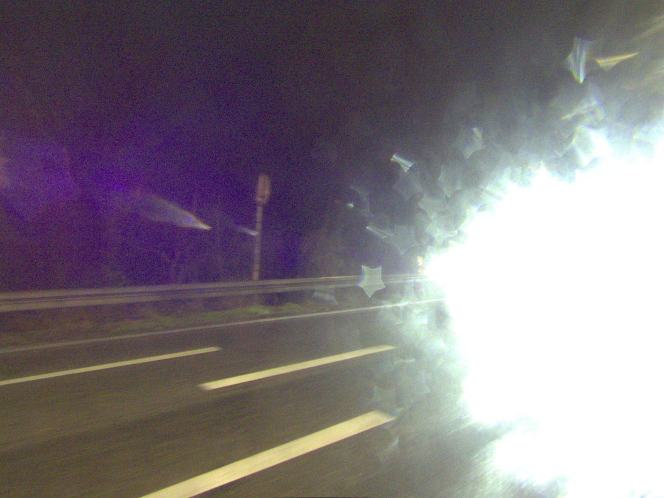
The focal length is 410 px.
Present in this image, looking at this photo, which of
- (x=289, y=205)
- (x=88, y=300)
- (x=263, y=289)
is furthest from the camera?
(x=289, y=205)

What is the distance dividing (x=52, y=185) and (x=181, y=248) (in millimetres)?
5585

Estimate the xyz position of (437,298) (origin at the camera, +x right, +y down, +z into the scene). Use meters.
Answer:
(3.23, 1.46, 12.72)

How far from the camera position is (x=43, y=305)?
6.72m

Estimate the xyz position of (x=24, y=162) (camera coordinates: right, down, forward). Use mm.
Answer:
(-9113, -2473, 12023)

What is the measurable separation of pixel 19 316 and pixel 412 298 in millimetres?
9516

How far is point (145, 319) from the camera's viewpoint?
8.05 meters

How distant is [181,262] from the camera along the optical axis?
1351 cm

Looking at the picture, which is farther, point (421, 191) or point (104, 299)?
point (421, 191)

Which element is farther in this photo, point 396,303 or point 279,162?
point 279,162

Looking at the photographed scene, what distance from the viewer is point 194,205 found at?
13.0 m

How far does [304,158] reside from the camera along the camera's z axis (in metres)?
20.7

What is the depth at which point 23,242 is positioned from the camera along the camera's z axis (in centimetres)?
1106

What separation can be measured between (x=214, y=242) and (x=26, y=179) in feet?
19.7

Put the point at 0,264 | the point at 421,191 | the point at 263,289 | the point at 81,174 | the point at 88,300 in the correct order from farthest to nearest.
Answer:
1. the point at 421,191
2. the point at 81,174
3. the point at 0,264
4. the point at 263,289
5. the point at 88,300

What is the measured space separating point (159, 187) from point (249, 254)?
14.0ft

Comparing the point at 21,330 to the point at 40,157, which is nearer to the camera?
the point at 21,330

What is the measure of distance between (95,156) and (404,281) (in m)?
13.9

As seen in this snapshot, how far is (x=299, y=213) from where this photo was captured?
20.9 meters

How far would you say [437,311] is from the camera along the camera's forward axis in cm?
1016

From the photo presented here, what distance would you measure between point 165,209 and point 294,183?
9265 mm

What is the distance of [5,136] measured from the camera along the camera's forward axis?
12.8 meters

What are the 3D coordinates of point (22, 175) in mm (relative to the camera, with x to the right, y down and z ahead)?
(-9543, -2183, 12523)
